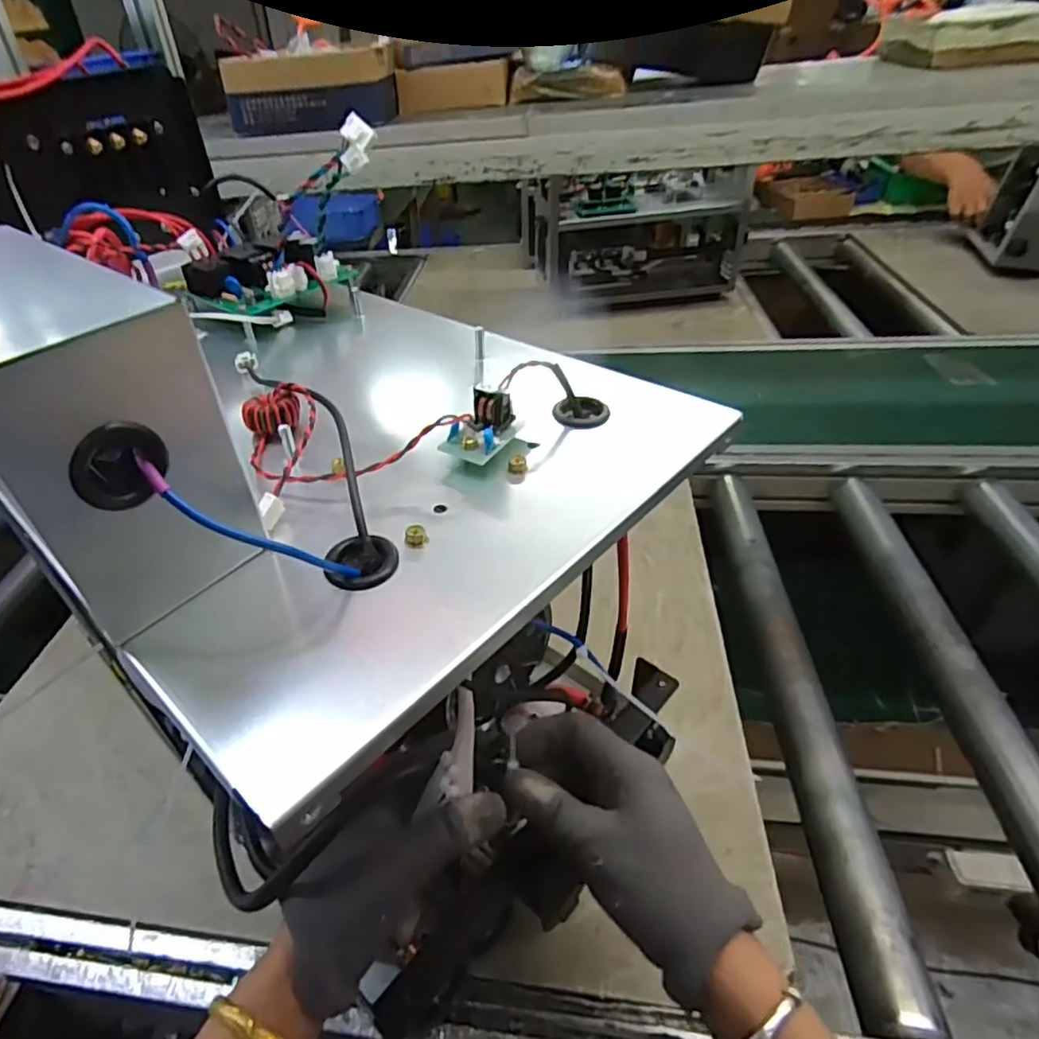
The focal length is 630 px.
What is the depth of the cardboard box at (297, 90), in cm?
70.5
